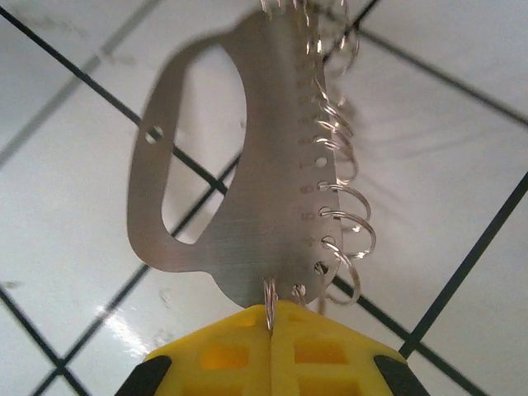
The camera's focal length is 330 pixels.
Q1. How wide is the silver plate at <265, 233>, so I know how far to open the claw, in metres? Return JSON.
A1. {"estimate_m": 0.09}

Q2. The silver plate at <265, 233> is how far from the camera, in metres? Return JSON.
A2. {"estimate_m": 0.13}

